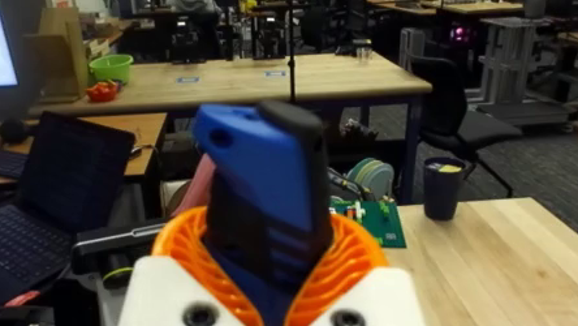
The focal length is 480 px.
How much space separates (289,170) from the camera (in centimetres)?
11.0

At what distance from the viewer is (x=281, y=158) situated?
0.360ft

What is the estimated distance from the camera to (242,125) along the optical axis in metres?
0.111

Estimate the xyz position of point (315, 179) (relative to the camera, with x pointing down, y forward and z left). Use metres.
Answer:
(0.004, 0.112, -0.006)

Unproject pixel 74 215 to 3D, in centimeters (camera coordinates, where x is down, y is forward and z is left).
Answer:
(9.9, 87.2, 40.3)

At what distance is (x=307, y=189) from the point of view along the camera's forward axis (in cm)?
11.2

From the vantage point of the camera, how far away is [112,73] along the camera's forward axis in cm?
197.5

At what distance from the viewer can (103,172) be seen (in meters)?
0.873

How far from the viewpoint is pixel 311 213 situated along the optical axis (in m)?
0.113

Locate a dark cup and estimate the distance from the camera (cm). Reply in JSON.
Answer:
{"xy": [444, 188], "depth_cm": 85.8}

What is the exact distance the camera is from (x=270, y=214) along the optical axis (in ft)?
0.374
